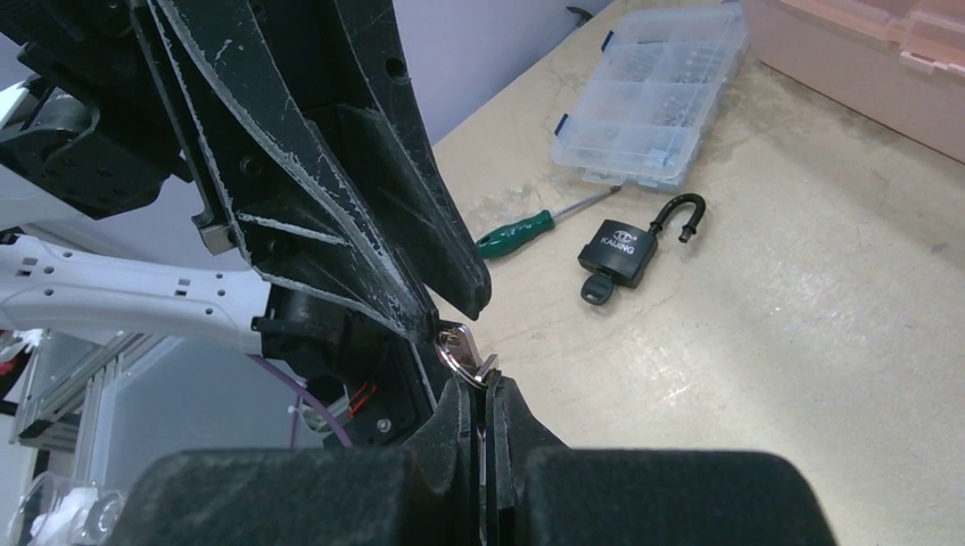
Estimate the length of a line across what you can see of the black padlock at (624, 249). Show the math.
True size ~ 12.8 cm
Edge pixels: (581, 288), (688, 194)
Size in the image = sqrt((688 - 581)**2 + (288 - 194)**2) = 142 px
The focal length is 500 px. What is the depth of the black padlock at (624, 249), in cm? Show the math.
Depth = focal length * true size / size in the image = 500 * 12.8 / 142 = 45.1 cm
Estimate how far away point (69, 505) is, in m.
0.603
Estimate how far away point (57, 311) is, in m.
0.376
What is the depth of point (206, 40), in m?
0.129
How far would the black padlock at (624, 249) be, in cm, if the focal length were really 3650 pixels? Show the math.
Depth = focal length * true size / size in the image = 3650 * 12.8 / 142 = 329.0 cm
